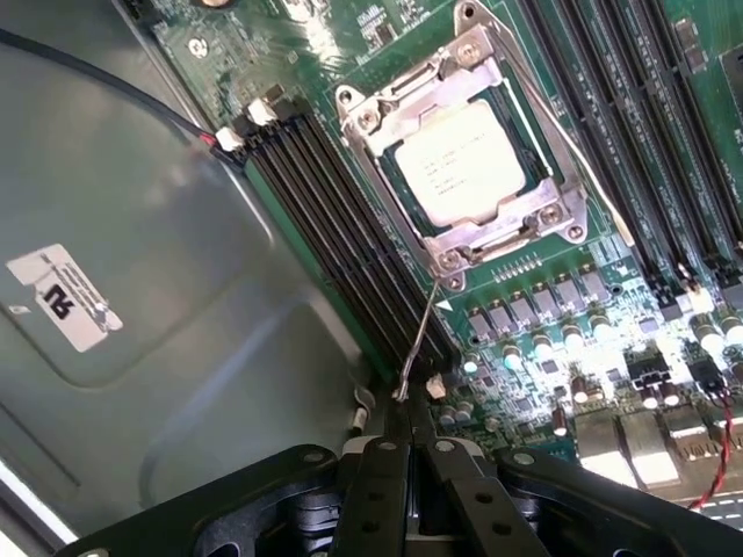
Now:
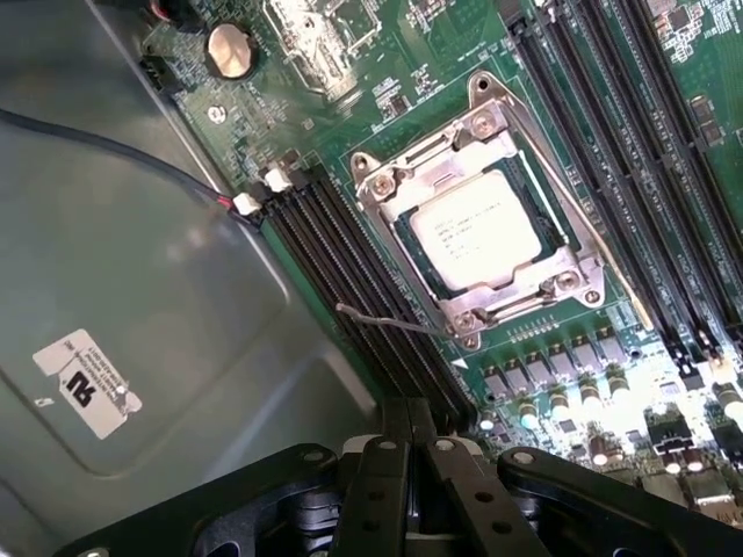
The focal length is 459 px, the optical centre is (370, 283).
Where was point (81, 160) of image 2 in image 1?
[56, 80]
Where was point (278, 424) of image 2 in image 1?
[261, 359]
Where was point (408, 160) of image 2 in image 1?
[393, 91]
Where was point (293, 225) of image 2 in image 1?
[277, 164]
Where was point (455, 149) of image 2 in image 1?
[441, 78]
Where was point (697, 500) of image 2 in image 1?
[672, 434]
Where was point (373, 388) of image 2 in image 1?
[357, 332]
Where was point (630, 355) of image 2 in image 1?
[612, 292]
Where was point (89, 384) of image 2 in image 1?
[67, 298]
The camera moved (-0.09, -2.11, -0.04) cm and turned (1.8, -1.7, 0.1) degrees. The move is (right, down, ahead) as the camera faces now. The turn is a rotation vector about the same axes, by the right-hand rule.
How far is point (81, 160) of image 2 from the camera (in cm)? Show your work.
Match in image 1: (56, 80)
Lens distortion: small
With the camera's turn undone = (56, 80) rotated by (-1.8, 1.7, -0.1) degrees = (79, 101)
Parallax in y = 101 - 160 = -59 px
Pixels from centre = 101 - 283 = -182 px
Depth = (focal length * move down - pixels from centre * move ahead) / parallax = (459 * (-2.11) - (-182) * (-0.04)) / (-59) = (-968.49 - 7.28) / (-59) = -975.77 / (-59) = 16.5 cm
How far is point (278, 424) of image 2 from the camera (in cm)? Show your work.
Match in image 1: (261, 359)
Lens distortion: small
With the camera's turn undone = (261, 359) rotated by (-1.8, 1.7, -0.1) degrees = (275, 374)
Parallax in y = 374 - 424 = -50 px
Pixels from centre = 374 - 283 = 91 px
Depth = (focal length * move down - pixels from centre * move ahead) / parallax = (459 * (-2.11) - 91 * (-0.04)) / (-50) = (-968.49 - (-3.64)) / (-50) = -964.85 / (-50) = 19.3 cm
